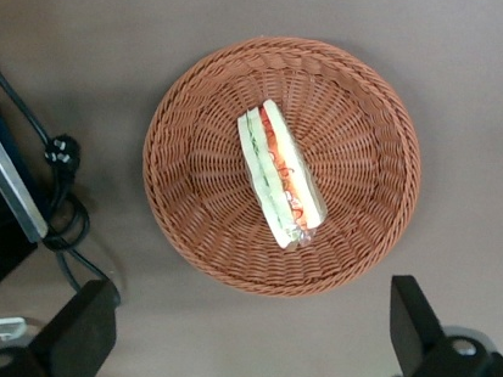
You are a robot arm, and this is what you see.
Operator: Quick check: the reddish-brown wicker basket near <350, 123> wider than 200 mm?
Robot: yes
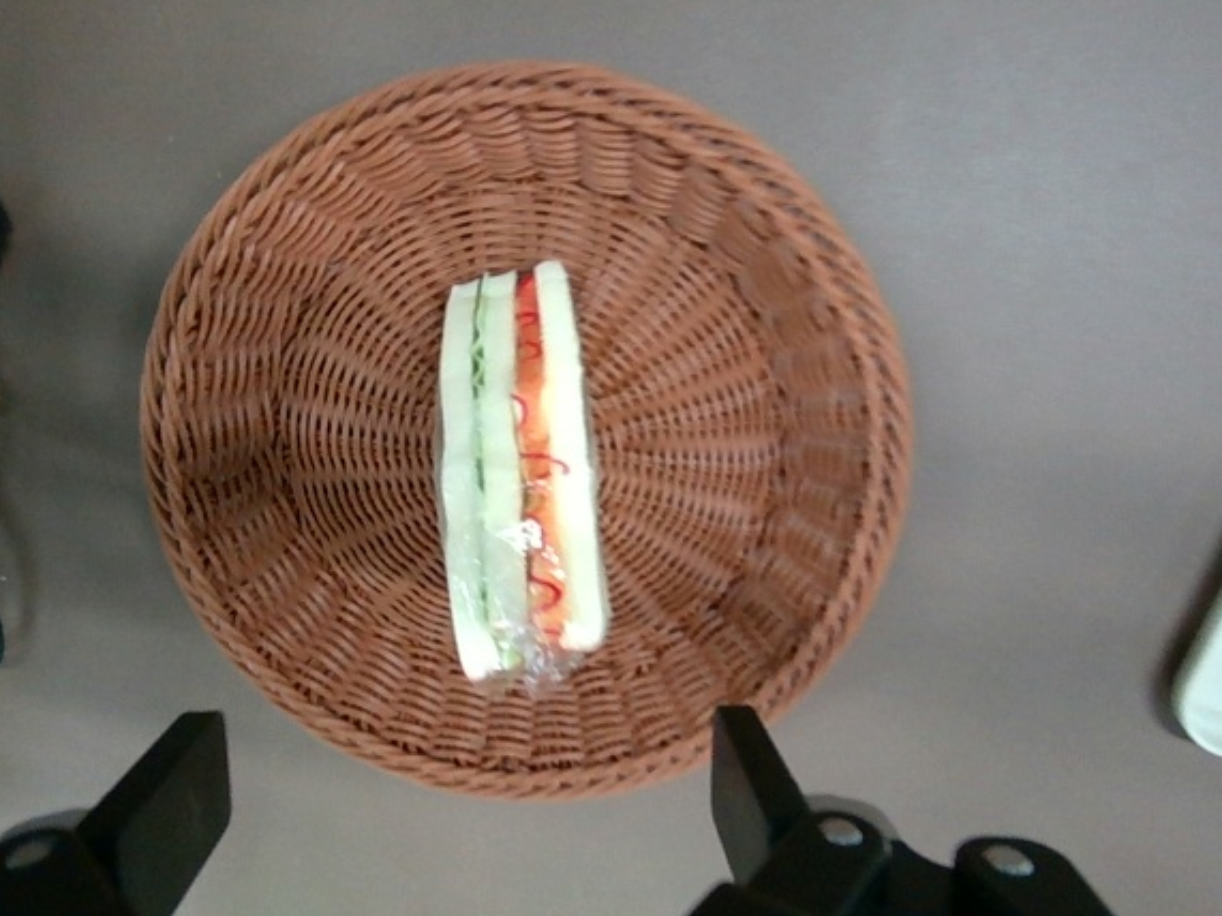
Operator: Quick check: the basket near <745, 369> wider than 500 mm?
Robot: no
